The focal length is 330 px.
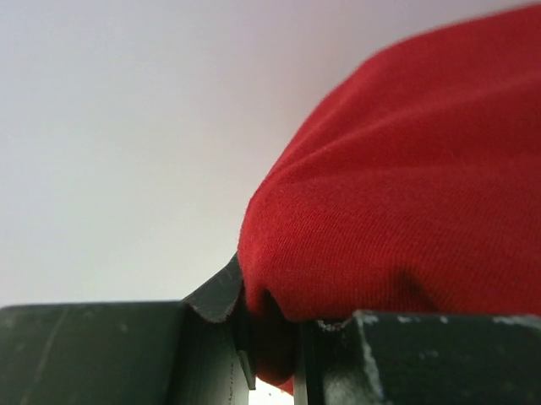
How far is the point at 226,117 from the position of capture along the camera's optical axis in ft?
0.82

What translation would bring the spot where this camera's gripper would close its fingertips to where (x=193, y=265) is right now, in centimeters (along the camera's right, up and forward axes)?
(-9.8, -5.1, 24.7)

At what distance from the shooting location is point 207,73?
0.22m

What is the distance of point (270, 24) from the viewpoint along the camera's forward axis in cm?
20.4

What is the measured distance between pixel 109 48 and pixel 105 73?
18mm

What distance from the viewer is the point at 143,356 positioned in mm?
31

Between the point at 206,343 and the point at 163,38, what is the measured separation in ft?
0.71

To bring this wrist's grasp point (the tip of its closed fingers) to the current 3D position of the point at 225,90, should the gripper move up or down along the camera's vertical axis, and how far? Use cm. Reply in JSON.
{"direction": "up", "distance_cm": 10.1}

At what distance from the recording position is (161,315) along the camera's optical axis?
3.3cm

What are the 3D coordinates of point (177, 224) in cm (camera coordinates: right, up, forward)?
(-10.2, -1.7, 33.9)

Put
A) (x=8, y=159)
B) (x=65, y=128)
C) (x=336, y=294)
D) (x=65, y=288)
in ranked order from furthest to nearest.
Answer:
(x=65, y=288) > (x=8, y=159) > (x=65, y=128) > (x=336, y=294)

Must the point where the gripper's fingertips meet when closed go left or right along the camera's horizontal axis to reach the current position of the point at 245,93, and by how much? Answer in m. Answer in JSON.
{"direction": "left", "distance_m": 0.021}

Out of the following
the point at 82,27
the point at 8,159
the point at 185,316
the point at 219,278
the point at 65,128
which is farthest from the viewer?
the point at 8,159

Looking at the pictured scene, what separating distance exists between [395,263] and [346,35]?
0.620 ft

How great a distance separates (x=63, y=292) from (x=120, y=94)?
1.020ft

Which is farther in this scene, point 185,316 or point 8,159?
point 8,159

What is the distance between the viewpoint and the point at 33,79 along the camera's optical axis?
0.22 meters

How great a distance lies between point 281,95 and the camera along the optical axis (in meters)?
0.24

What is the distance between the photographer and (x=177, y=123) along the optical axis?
9.88 inches

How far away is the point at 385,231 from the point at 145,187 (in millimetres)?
264

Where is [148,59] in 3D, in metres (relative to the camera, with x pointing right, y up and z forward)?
(-0.084, 0.096, 0.214)

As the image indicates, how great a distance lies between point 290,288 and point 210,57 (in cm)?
18.8

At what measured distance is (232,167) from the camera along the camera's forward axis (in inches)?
11.32

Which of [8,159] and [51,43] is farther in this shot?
[8,159]

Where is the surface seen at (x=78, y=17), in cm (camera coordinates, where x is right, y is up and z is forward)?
(-11.7, 11.2, 19.3)

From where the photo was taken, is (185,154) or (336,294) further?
(185,154)

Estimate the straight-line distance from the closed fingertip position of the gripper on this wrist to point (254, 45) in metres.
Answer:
0.14
